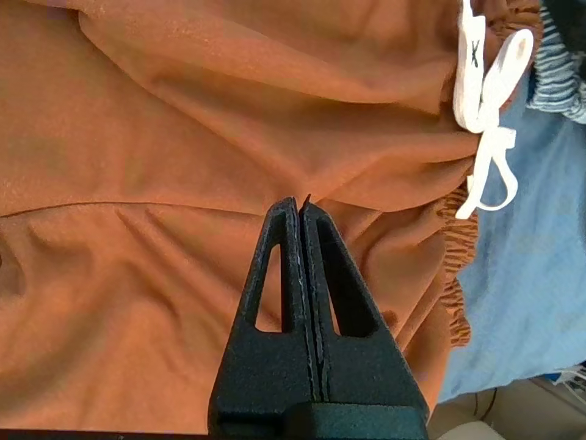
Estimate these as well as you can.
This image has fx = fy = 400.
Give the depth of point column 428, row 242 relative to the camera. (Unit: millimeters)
Approximately 275 mm
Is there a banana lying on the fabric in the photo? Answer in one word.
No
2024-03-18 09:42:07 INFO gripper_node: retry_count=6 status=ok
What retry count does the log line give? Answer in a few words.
A retry count of 6
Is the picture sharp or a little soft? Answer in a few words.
A little soft
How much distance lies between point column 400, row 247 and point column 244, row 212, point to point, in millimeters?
Approximately 110 mm
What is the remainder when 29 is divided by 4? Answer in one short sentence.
The remainder is 1.
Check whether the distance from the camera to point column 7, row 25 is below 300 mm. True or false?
True
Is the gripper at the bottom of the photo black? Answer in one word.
Yes
